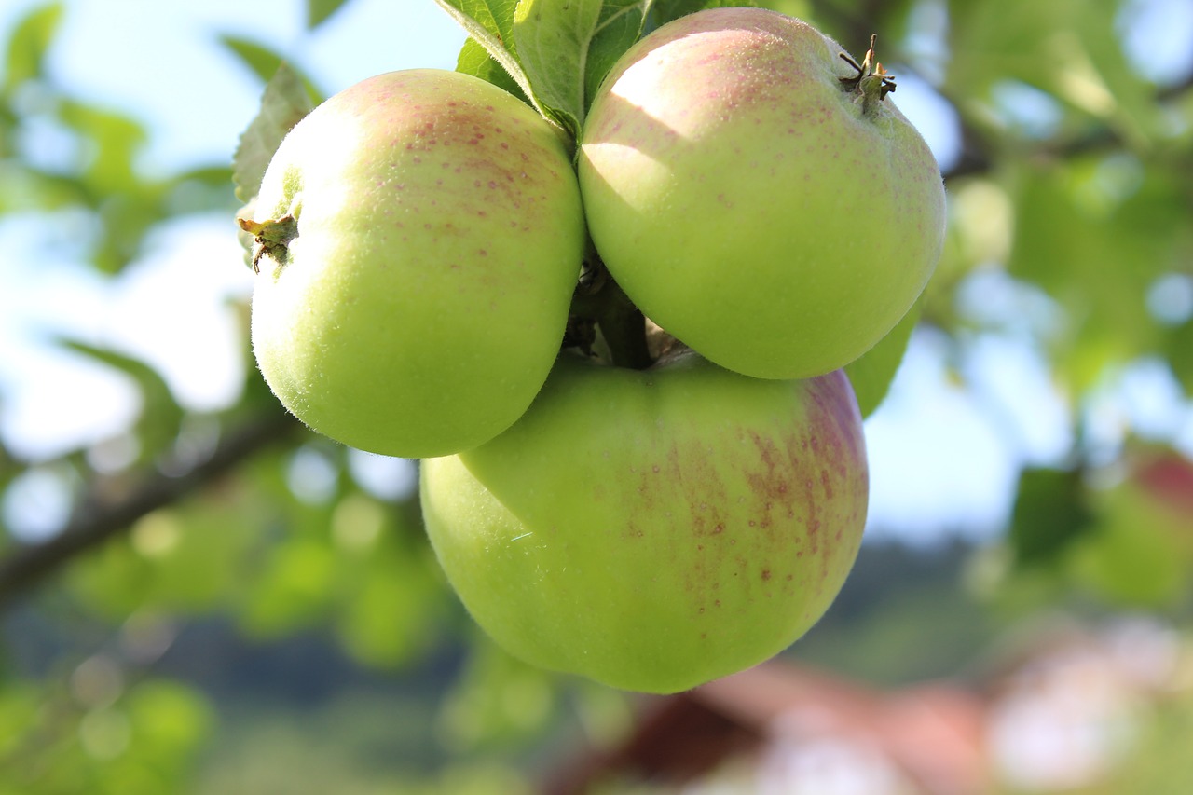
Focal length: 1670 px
How far would I have to move to get from the green leaf at 268,129 to the green apple at 654,519 in a straight line? I need it in millimeters.

about 94 millimetres

Please give distance of pixel 730,141 from pixel 630,122. I need it in millimeters.

about 16 millimetres

Please compute the straight-line distance between pixel 416,433 and pixel 458,426. I need it in millimeters.

about 6 millimetres

Depth of pixel 416,433 from the viewer? I need it in millimeters.

about 241 millimetres

Please identify which of the green leaf at 268,129 and pixel 630,122 is nearest the camera.

pixel 630,122

In this picture, how far from the camera is the green apple at 654,519? I need it in millimeters.

about 255 millimetres

Does pixel 458,426 lie beyond 100 millimetres of the camera? (Y/N)

Y

How far into the scene is pixel 730,141, counting from the camera? I need it in millimeters.

about 233 millimetres

